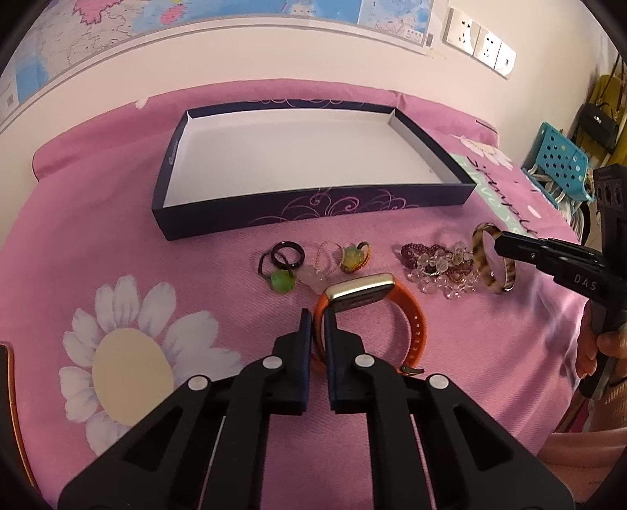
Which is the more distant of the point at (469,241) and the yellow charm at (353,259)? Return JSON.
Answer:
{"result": "point at (469,241)"}
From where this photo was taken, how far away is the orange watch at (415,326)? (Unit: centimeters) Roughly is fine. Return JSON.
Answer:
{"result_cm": 13}
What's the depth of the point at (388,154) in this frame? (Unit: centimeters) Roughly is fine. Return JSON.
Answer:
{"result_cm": 26}
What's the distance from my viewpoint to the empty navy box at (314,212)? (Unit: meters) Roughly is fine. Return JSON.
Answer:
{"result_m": 0.18}
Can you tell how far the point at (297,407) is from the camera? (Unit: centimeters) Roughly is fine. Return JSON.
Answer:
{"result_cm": 6}
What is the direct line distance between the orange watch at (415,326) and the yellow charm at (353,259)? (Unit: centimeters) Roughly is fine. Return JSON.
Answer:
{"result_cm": 6}
